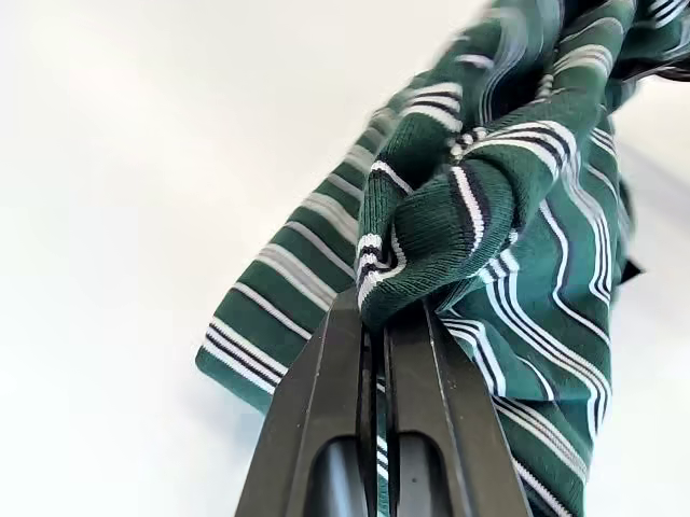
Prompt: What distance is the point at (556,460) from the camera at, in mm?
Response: 100 millimeters.

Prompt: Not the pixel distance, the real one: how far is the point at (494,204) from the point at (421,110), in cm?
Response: 3.3 centimeters.

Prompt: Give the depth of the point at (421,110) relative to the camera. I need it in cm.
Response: 8.2 centimeters.

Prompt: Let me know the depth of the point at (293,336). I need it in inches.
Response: 4.3 inches.

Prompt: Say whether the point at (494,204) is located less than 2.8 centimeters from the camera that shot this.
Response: Nope.

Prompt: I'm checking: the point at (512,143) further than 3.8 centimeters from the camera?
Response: Yep.

